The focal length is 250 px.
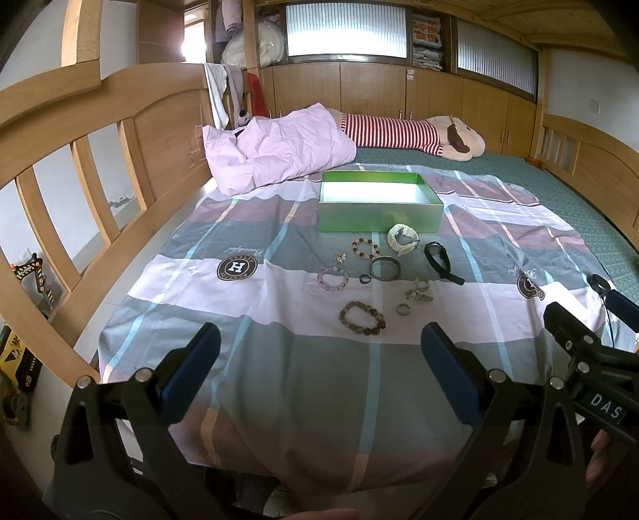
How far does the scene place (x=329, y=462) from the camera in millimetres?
191

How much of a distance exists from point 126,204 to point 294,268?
442 mm

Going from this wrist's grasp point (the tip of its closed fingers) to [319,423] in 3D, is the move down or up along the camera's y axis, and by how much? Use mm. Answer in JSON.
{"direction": "down", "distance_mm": 158}

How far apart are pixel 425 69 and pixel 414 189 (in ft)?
3.381

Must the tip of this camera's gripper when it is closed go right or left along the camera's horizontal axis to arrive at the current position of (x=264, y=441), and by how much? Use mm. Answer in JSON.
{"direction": "left", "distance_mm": 61}

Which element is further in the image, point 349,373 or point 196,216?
point 196,216

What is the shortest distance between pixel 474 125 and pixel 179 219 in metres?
1.659

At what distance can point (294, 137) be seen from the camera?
2.565 ft

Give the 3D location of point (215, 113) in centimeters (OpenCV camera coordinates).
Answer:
(-38.1, -51.1, 73.1)

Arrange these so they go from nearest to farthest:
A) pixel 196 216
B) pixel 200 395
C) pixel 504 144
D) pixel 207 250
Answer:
1. pixel 200 395
2. pixel 207 250
3. pixel 196 216
4. pixel 504 144

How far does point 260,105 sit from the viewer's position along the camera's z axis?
3.774 feet

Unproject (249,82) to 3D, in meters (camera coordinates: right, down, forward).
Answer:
(-0.363, -0.885, 1.010)

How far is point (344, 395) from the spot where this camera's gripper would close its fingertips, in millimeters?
188

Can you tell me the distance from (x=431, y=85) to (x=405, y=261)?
1282 mm

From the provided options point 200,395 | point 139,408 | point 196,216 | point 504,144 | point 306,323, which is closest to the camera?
point 139,408

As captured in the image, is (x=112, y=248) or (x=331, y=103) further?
(x=331, y=103)

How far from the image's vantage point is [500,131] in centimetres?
116.1

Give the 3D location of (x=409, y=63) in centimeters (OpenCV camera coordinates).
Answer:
(54.2, -113.9, 106.9)

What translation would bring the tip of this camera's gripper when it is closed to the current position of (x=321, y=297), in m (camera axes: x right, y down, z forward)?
(0.003, 0.034, 0.258)

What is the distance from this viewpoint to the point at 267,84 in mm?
1153

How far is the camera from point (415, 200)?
0.646 m

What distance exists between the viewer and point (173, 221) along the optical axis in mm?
583

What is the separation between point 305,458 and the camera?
0.643ft

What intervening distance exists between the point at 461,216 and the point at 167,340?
69.0 centimetres

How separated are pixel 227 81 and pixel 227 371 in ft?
3.327

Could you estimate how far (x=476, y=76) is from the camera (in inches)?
39.59

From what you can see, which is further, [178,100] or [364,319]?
[178,100]
